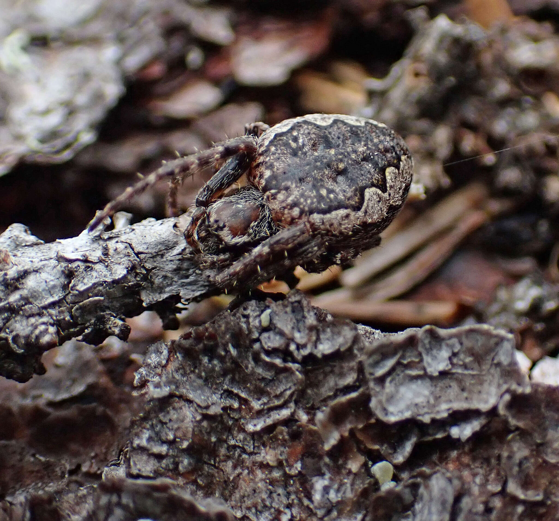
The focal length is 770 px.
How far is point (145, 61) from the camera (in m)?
0.06
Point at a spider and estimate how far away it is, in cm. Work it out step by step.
Position in the image: (288, 197)
Endpoints: (89, 228), (411, 165)
Size in the image = √((411 − 89)² + (228 − 165)²) = 328 px
Actual size ≈ 1.7 cm
Depth = focal length × actual size ÷ size in the image = 770 × 1.7 ÷ 328 = 4.0 cm
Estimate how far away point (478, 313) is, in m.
0.05
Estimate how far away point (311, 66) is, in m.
0.06
